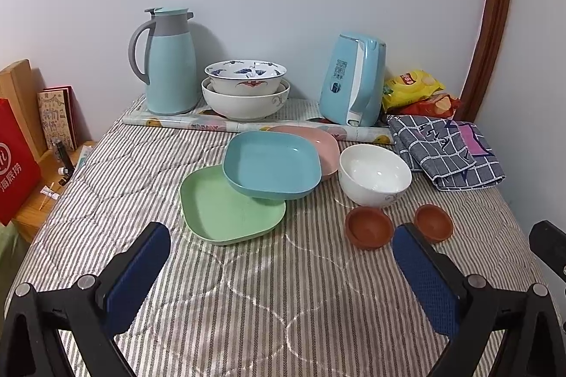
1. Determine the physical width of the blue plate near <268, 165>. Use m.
~0.143 meters
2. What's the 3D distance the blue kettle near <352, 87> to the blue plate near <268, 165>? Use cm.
~25.6 centimeters
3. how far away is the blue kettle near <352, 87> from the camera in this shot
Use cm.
~53.2 centimeters
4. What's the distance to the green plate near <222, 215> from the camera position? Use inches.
~14.4 inches
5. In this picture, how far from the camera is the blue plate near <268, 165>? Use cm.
~41.5 centimeters
